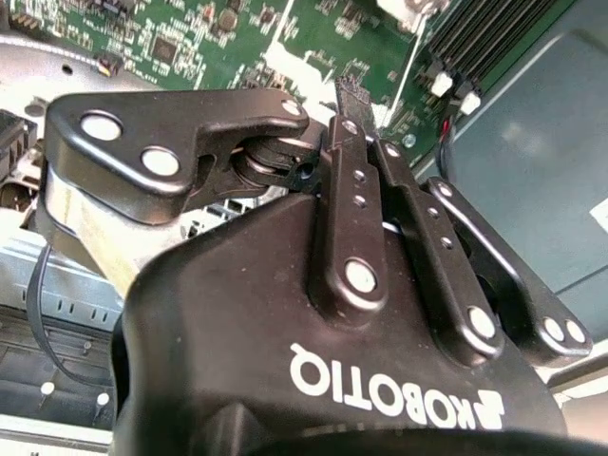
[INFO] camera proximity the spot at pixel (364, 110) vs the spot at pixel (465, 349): spot at pixel (465, 349)
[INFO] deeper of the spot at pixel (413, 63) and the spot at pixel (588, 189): spot at pixel (413, 63)
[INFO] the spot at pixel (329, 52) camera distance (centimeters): 20
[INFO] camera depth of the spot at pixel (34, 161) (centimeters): 21
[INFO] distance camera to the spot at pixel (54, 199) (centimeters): 7
